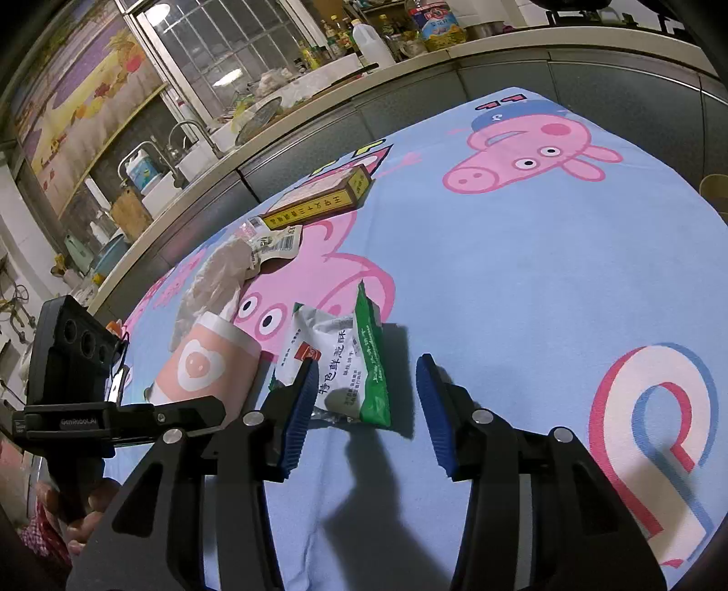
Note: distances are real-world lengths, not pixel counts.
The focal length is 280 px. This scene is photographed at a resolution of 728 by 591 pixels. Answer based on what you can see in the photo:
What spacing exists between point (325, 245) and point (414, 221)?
8.4cm

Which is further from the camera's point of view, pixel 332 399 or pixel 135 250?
pixel 135 250

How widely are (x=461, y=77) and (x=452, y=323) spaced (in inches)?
37.05

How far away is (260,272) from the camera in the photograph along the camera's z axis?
278 mm

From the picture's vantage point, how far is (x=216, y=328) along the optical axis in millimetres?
165

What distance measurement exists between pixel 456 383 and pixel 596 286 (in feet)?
0.282

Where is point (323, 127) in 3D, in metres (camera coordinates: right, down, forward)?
(-0.121, -0.485, 0.688)

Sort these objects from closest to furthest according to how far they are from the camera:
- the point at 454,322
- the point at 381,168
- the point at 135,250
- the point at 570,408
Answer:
the point at 570,408 → the point at 454,322 → the point at 381,168 → the point at 135,250

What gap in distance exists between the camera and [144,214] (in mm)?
1043

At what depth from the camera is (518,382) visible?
0.332 ft

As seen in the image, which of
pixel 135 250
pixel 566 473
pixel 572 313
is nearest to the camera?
pixel 566 473

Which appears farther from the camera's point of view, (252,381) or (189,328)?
(189,328)

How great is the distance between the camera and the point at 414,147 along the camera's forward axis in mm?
305

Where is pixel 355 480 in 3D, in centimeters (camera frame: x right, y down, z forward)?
(-0.5, 8.3, 10.7)

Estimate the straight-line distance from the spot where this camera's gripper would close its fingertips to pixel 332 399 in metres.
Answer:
0.022

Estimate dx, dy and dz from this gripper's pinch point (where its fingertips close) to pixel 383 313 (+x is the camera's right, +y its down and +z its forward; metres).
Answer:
(0.009, -0.027, 0.033)

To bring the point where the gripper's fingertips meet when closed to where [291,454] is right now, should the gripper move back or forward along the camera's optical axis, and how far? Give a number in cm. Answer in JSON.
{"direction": "back", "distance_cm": 5.7}

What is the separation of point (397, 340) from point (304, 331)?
50 mm

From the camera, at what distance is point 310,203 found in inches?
10.72

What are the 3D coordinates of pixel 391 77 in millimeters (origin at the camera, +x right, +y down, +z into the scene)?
(73, -646, 636)

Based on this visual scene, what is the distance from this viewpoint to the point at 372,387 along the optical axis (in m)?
0.119

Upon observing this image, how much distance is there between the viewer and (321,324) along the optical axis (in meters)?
0.150

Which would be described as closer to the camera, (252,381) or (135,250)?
(252,381)

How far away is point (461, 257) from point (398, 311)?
0.050 meters

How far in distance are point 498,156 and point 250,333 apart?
0.265 m

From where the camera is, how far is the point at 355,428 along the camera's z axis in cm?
12.5

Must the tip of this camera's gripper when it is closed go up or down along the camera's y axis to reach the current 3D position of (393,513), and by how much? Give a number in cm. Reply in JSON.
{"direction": "down", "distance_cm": 5.3}
